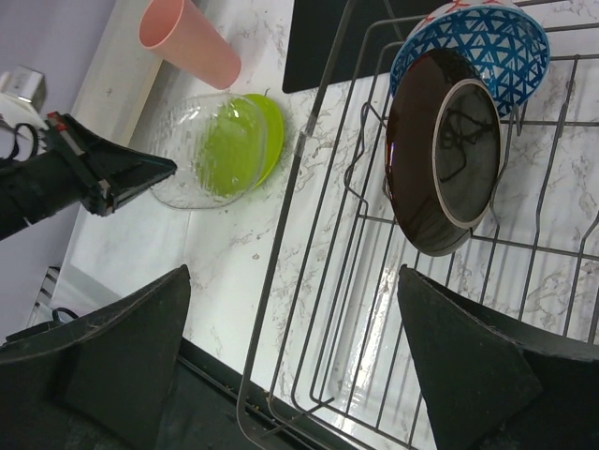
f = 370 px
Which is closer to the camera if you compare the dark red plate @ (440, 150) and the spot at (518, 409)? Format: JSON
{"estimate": "spot at (518, 409)"}
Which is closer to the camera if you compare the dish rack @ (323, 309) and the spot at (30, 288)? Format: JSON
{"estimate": "dish rack @ (323, 309)"}
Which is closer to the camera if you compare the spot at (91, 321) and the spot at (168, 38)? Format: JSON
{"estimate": "spot at (91, 321)"}
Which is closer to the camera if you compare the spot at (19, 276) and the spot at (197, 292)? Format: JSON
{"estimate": "spot at (197, 292)"}
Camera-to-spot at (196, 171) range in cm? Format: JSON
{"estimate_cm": 53.5}
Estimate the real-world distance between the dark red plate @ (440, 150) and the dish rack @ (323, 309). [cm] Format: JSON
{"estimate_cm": 22.1}
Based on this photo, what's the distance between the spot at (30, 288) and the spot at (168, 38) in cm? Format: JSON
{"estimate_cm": 56.9}
